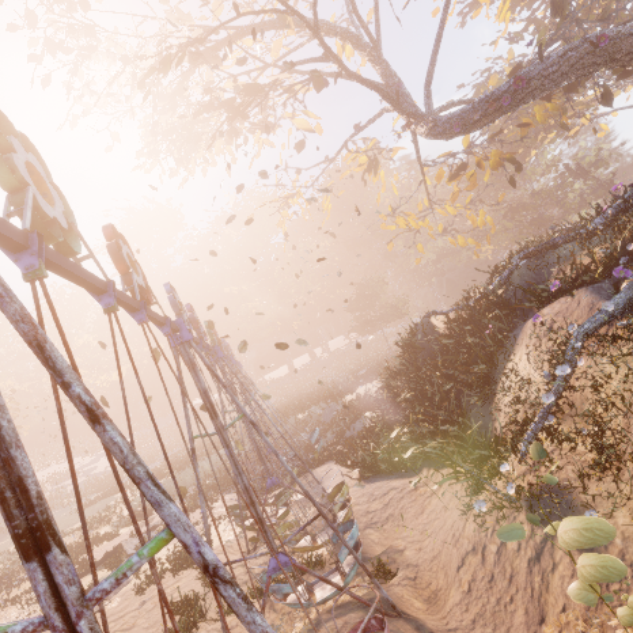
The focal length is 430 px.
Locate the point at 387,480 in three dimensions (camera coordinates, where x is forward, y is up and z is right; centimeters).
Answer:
(1382, -535, 231)

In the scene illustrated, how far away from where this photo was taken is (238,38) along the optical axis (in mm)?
21832

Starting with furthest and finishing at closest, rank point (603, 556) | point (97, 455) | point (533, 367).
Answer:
point (97, 455)
point (533, 367)
point (603, 556)

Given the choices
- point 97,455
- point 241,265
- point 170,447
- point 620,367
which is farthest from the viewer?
point 241,265

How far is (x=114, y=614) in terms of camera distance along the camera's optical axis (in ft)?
41.3

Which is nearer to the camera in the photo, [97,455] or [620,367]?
[620,367]

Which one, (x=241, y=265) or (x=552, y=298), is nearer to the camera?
(x=552, y=298)

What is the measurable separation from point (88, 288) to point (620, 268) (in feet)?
36.0

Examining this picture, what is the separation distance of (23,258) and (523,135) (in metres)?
25.9

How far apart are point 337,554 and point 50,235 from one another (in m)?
8.00

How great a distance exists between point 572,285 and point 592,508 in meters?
7.23

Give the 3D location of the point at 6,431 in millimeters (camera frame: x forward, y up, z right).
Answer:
(1668, -456, -1221)

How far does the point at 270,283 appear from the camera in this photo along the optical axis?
76465 mm

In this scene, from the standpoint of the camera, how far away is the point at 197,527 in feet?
59.6

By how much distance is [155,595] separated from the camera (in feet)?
41.6

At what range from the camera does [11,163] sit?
126 inches

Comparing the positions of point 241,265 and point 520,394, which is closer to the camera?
point 520,394

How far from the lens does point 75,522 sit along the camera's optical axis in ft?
104

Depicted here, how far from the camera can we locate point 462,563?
26.7 ft

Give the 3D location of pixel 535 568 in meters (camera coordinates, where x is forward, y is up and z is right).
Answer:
(6.91, -4.14, 3.59)

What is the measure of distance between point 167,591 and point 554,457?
1157cm

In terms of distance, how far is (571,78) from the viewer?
47.4 feet

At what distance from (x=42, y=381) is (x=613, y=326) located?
7465cm
